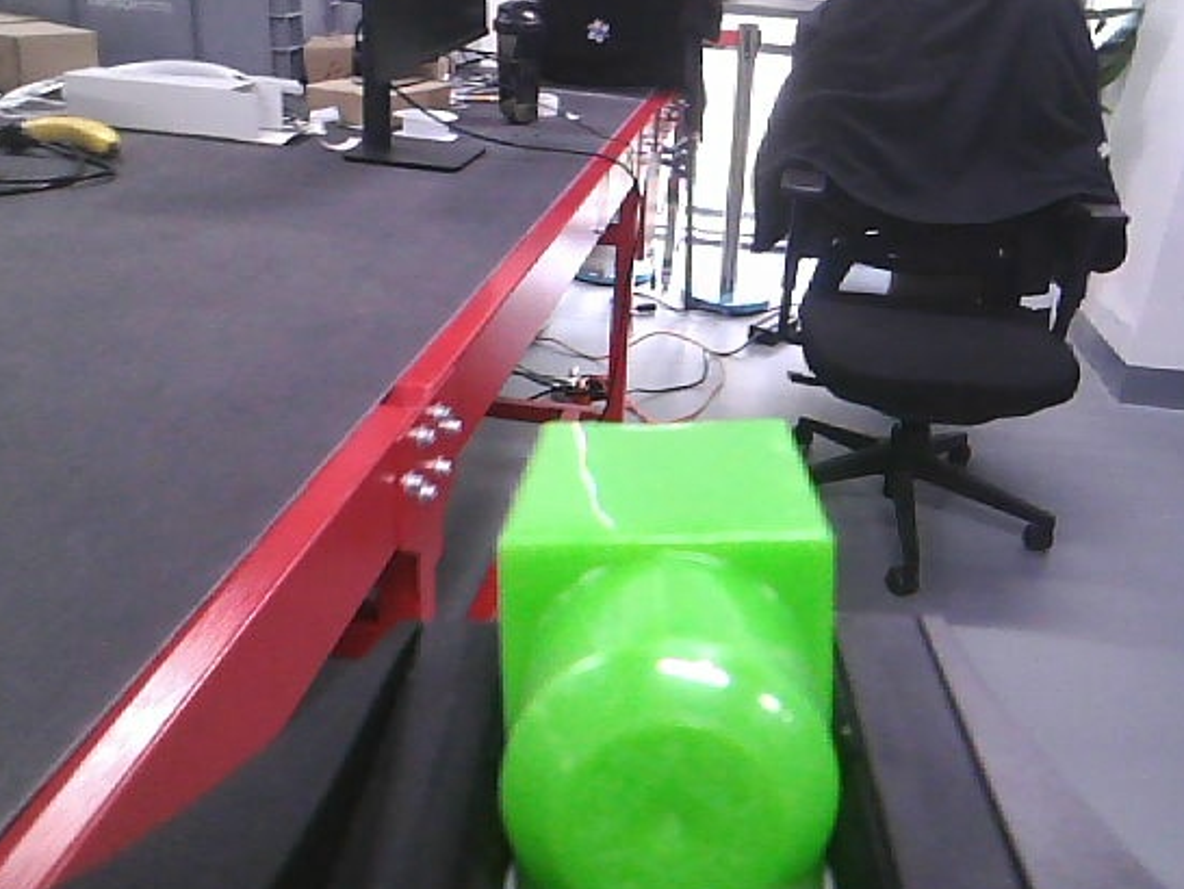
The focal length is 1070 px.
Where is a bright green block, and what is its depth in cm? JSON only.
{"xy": [671, 768], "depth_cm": 8.1}
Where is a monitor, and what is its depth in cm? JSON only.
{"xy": [397, 35], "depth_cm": 137.3}
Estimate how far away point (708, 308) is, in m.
3.086
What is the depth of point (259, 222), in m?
1.240
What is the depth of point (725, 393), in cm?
260.3
